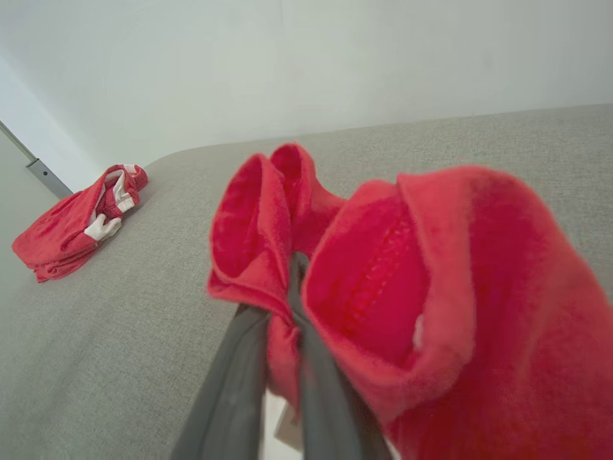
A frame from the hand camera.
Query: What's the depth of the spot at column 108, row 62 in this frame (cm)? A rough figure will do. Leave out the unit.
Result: 69
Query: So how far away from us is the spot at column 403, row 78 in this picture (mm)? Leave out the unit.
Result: 462
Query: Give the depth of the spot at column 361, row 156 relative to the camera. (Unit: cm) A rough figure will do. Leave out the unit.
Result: 31
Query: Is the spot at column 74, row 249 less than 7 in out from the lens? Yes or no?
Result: no
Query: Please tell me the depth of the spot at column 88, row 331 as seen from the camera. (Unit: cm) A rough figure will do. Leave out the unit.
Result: 27
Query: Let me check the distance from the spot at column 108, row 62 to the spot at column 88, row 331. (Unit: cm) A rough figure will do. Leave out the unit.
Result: 66
